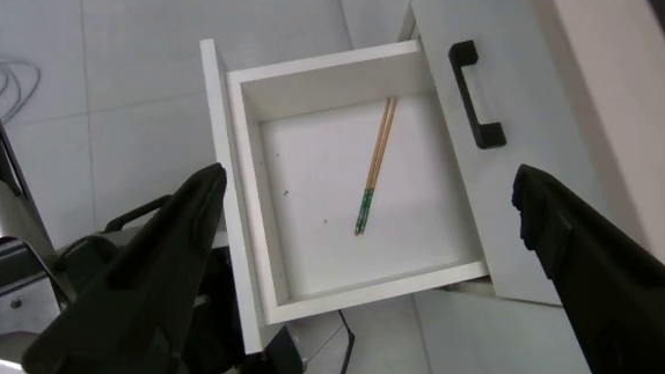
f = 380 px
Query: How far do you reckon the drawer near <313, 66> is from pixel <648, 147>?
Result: 404 mm
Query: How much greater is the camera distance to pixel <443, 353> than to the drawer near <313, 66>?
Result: 159 mm
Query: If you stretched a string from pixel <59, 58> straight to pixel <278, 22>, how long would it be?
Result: 652 mm
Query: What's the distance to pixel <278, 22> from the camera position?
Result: 1115 mm
